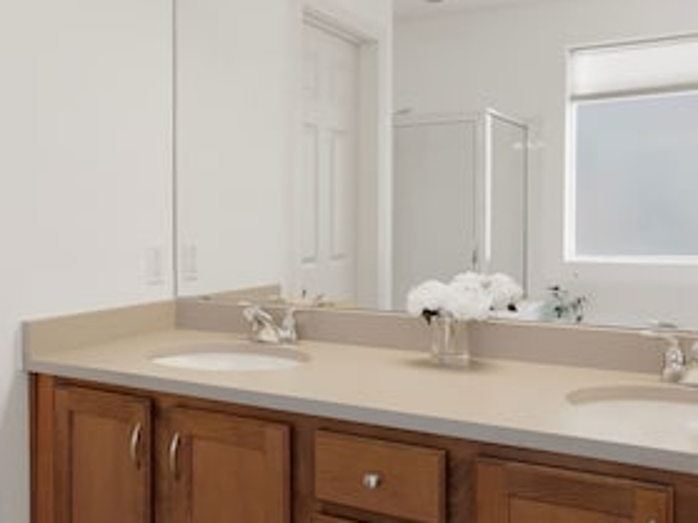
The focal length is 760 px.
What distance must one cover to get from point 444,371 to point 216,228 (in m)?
0.91

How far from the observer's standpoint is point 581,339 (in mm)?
1822

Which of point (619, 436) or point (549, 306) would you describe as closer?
point (619, 436)

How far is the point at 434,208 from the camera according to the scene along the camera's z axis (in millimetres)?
2062

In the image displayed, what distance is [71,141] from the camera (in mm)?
1946

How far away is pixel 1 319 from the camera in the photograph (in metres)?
1.76

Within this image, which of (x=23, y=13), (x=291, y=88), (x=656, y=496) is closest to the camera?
(x=656, y=496)

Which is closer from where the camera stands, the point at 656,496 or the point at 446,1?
the point at 656,496

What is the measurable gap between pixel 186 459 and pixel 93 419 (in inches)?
11.2

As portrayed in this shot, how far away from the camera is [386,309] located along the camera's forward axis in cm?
210

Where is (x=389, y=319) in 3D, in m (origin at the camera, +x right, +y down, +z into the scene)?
(0.10, 0.15, 2.06)

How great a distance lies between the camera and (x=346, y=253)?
7.15 ft

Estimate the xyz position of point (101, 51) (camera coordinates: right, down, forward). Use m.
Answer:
(-0.70, -0.59, 2.03)

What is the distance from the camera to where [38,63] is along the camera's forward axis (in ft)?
5.99

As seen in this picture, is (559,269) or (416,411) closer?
(416,411)

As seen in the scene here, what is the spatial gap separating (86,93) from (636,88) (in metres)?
1.40

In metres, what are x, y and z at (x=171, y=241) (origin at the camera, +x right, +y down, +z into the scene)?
(-0.57, -0.07, 2.34)

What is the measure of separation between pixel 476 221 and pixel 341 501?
854 mm

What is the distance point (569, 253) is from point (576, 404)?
442mm

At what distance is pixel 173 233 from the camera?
7.70ft

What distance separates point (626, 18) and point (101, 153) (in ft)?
4.56

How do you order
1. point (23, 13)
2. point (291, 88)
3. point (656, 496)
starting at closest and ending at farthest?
point (656, 496) < point (23, 13) < point (291, 88)

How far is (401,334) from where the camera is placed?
204 centimetres
